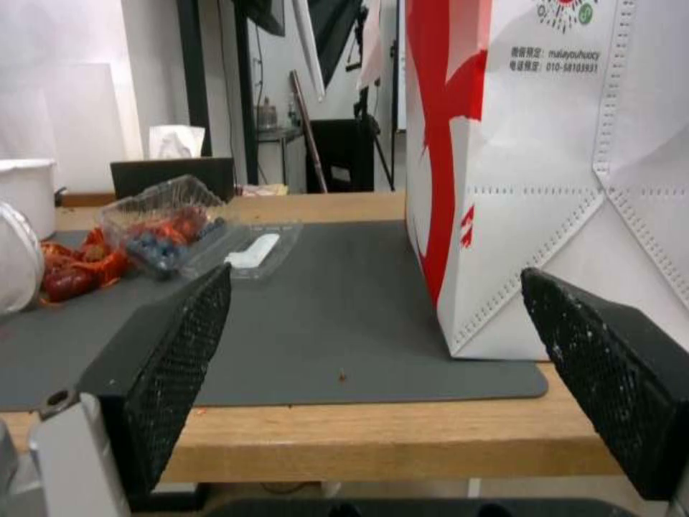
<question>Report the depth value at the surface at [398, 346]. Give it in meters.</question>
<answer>About 0.277 meters.</answer>
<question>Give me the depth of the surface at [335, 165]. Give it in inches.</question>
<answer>105.8 inches or so.</answer>
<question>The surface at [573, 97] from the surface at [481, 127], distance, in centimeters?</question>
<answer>Close to 5.6 centimeters.</answer>
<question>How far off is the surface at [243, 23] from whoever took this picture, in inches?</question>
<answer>Looks like 51.2 inches.</answer>
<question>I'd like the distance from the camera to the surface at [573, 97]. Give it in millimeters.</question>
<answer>Approximately 212 millimeters.</answer>
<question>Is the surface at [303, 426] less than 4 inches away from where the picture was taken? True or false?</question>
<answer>false</answer>
